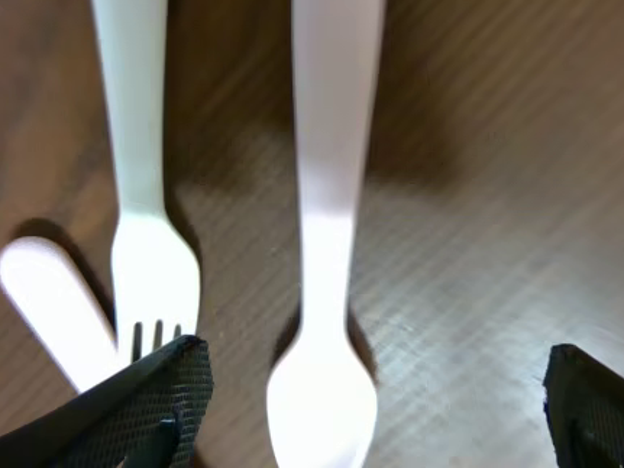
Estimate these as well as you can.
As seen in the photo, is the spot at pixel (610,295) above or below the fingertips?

above

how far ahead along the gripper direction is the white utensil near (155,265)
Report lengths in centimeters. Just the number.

4.5

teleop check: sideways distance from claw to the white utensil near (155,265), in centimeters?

6.4 left

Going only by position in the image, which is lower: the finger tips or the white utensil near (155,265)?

the finger tips

